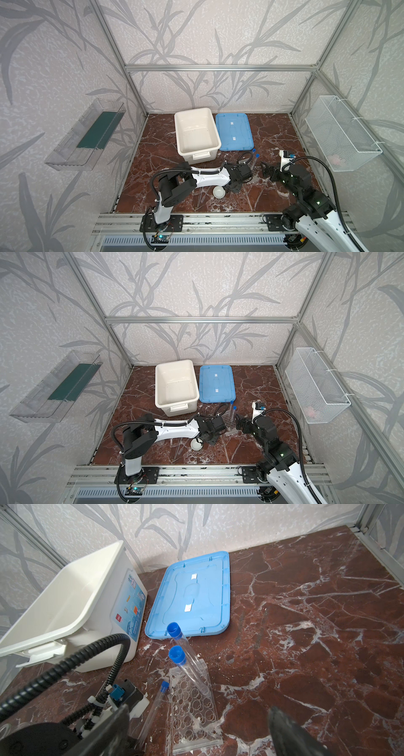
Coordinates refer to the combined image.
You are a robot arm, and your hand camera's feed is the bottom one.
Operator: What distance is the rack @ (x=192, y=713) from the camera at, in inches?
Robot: Approximately 10.6 in
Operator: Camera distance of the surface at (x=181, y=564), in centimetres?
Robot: Approximately 56.7 cm
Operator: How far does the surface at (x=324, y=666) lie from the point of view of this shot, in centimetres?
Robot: Approximately 24.7 cm
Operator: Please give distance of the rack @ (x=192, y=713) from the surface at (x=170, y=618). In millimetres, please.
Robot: Approximately 249 mm
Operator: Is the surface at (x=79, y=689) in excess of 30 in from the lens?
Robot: No
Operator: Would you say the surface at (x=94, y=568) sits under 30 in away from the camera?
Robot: Yes
